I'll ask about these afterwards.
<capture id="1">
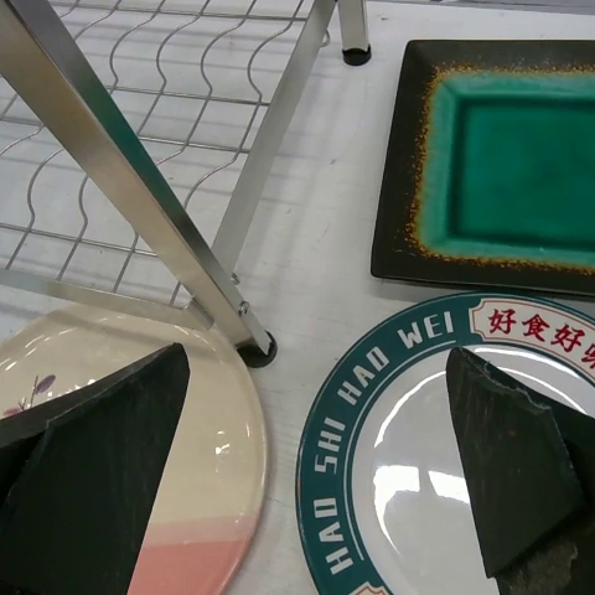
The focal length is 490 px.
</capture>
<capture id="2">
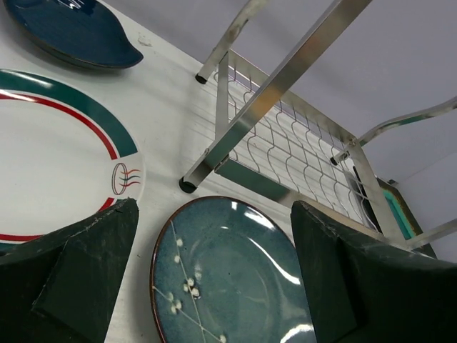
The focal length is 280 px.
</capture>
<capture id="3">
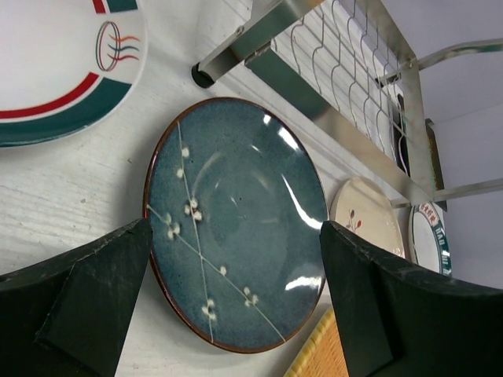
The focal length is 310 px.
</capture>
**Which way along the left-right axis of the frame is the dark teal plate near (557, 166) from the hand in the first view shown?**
right

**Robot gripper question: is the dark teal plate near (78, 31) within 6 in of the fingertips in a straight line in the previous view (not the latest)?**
no

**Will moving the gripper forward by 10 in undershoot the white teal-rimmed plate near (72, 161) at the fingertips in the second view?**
no

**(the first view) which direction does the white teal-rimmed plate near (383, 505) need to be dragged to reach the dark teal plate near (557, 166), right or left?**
right

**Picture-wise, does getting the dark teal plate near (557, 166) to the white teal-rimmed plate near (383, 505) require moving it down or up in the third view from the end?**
down

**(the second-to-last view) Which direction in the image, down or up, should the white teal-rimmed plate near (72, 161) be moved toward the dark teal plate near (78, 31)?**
up

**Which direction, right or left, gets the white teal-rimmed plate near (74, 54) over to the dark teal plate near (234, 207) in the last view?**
right

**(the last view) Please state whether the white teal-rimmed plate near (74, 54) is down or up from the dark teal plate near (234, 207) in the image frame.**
up

